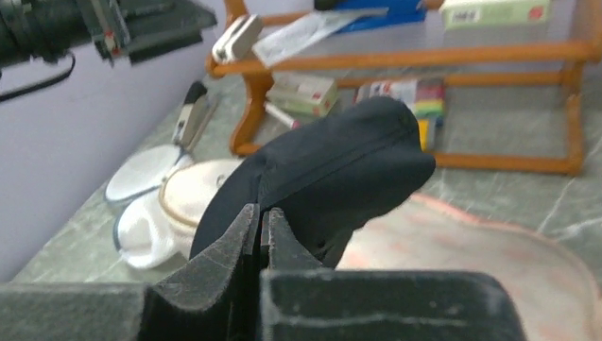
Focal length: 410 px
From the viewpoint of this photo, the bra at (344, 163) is 165 mm away.
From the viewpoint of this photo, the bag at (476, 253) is 482 mm away.
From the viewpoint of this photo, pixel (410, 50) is 507 mm away.
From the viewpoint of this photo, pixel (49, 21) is 305 mm away.
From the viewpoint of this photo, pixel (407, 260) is 499 mm away.
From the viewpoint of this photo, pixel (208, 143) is 760 mm away.
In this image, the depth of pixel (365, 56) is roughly 522 mm.
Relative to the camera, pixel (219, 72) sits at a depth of 608 mm.
